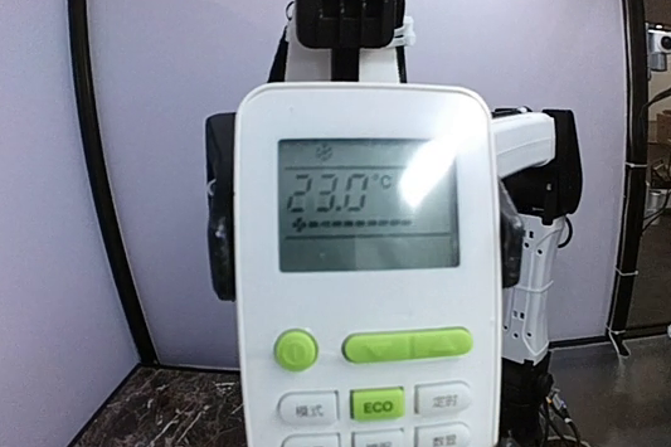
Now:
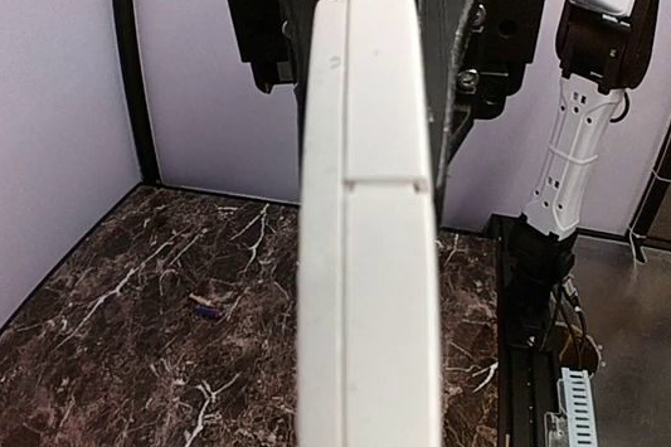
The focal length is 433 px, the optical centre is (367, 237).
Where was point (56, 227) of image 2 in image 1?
[64, 410]
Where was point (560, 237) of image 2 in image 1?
[535, 362]
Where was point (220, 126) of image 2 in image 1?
[207, 307]
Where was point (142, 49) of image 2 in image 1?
[125, 238]
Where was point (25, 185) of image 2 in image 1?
[32, 373]
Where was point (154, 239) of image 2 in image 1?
[159, 419]
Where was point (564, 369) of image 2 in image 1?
out of view
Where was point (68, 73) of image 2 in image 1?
[60, 266]
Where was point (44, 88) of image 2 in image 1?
[40, 282]
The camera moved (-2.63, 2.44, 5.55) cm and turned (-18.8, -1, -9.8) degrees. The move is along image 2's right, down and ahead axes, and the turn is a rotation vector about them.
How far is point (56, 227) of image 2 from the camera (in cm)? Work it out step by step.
Same point in image 1: (64, 410)
Lens distortion: too large to triangulate
Estimated depth: about 62.4 cm
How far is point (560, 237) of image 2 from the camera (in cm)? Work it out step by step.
Same point in image 1: (535, 362)
Lens distortion: too large to triangulate
Estimated depth: about 48.3 cm
